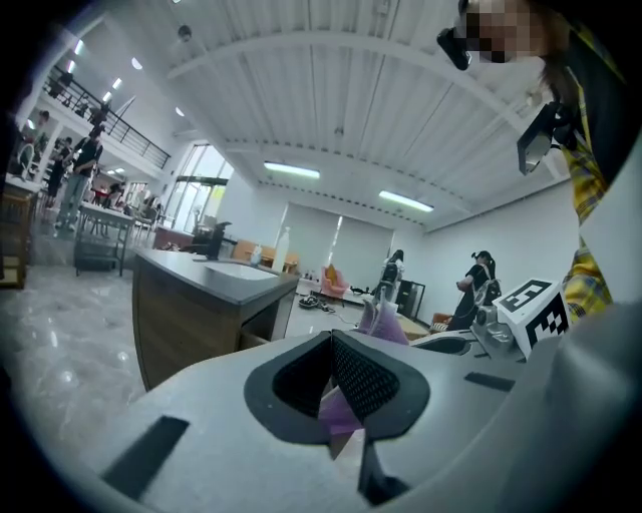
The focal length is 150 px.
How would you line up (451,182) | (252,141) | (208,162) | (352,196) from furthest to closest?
1. (208,162)
2. (352,196)
3. (252,141)
4. (451,182)

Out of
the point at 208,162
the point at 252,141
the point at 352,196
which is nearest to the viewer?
the point at 252,141

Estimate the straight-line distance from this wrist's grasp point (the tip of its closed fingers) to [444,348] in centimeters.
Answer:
14.7

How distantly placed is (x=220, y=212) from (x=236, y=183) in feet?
3.71

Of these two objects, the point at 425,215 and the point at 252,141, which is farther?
the point at 425,215

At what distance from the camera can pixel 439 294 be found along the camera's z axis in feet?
10.55

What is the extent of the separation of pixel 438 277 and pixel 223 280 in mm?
4412

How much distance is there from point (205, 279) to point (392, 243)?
4.73 m

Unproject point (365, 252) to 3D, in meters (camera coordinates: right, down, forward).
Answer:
(1.151, -0.074, 4.529)

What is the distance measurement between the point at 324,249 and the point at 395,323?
172.12 inches

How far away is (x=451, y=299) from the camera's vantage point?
278.6 cm

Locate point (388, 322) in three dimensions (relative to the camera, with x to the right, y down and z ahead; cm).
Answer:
(6.6, 7.3, 15.1)

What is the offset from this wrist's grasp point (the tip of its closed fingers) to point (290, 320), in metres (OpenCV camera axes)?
(-0.543, 0.880, 1.945)

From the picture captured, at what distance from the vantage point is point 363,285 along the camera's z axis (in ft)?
14.74

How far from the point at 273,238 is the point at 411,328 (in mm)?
4090

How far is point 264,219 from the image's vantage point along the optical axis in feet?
14.47

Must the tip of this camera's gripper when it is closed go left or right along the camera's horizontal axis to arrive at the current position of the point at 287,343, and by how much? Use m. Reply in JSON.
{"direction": "left", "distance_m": 0.035}

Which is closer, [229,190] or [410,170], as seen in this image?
[410,170]

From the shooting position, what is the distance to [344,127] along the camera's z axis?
1880 mm

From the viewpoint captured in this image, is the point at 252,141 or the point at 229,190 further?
the point at 229,190

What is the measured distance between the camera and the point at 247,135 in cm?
235.2

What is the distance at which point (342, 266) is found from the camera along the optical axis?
4.50 metres

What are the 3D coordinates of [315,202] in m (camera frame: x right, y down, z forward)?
(-0.370, -1.605, 4.477)

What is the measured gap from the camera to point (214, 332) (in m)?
0.29

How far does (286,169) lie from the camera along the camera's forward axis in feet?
9.19

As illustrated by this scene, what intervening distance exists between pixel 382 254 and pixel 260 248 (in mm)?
4135

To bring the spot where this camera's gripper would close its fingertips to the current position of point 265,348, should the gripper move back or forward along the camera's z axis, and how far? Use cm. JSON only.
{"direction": "back", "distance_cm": 2.5}
